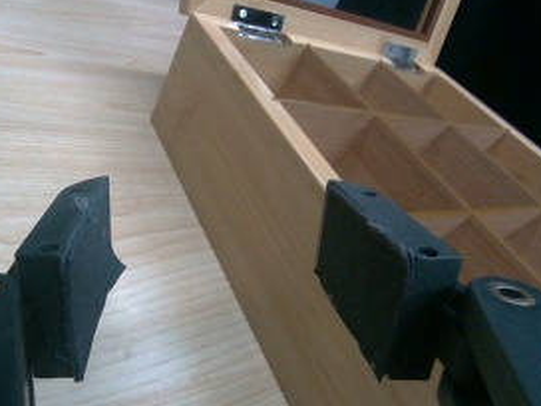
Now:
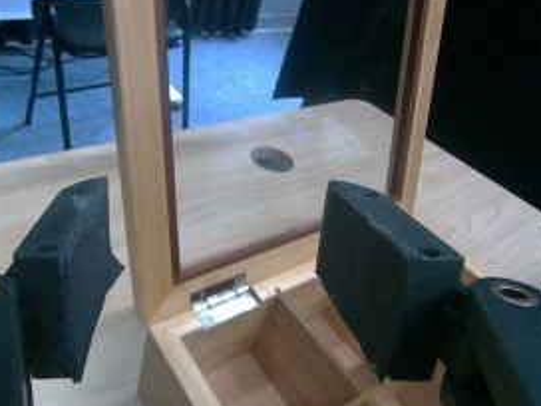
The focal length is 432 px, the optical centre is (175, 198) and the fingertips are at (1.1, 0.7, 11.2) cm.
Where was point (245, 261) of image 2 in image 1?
[286, 7]
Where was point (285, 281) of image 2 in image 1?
[316, 42]
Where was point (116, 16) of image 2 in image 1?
out of view
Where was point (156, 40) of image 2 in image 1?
out of view
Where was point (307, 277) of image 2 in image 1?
[336, 49]
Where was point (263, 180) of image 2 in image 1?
out of view
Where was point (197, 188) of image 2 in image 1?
out of view
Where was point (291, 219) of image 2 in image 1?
out of view
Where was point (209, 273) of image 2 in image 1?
out of view
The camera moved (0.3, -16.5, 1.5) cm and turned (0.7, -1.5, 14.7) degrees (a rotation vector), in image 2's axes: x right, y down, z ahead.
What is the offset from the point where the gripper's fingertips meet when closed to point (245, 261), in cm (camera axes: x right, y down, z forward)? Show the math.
In image 1: (286, 7)
Lens distortion: small
Corrected for the turn = (286, 7) rotated by (-0.7, 1.5, -14.7) degrees = (246, -11)
Shift in y = -11 − 261 = -272 px
Pixels from centre = -11 − 198 = -209 px
Depth = (focal length × move down − pixels from centre × move ahead) ÷ shift = (432 × (-16.5) − (-209) × 1.5) ÷ (-272) = (-7128 − (-313.5)) ÷ (-272) = -6814.5 ÷ (-272) = 25.1 cm
Right of the camera = (x − centre x) × depth ÷ focal length = (245 − 175) × 25.1 ÷ 432 = 4.1 cm
Down from the camera = (y − centre y) × depth ÷ focal length = (261 − 198) × 25.1 ÷ 432 = 3.7 cm
Offset = (right, down, depth) − fingertips = (4.1, 3.7, 25.1) − (1.1, 0.7, 11.2) = (3.0, 3.0, 13.9) cm
Between the fingers? no
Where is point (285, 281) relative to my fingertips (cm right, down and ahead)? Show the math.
In image 1: (316, 42)
Lens distortion: small
Corrected for the turn = (316, 42) rotated by (-0.7, 1.5, -14.7) degrees = (284, 15)
Shift in y = 15 − 281 = -266 px
Pixels from centre = 15 − 198 = -183 px
Depth = (focal length × move down − pixels from centre × move ahead) ÷ shift = (432 × (-16.5) − (-183) × 1.5) ÷ (-266) = (-7128 − (-274.5)) ÷ (-266) = -6853.5 ÷ (-266) = 25.8 cm
Right of the camera = (x − centre x) × depth ÷ focal length = (285 − 175) × 25.8 ÷ 432 = 6.6 cm
Down from the camera = (y − centre y) × depth ÷ focal length = (281 − 198) × 25.8 ÷ 432 = 5.0 cm
Offset = (right, down, depth) − fingertips = (6.6, 5.0, 25.8) − (1.1, 0.7, 11.2) = (5.5, 4.3, 14.6) cm
Between the fingers? no
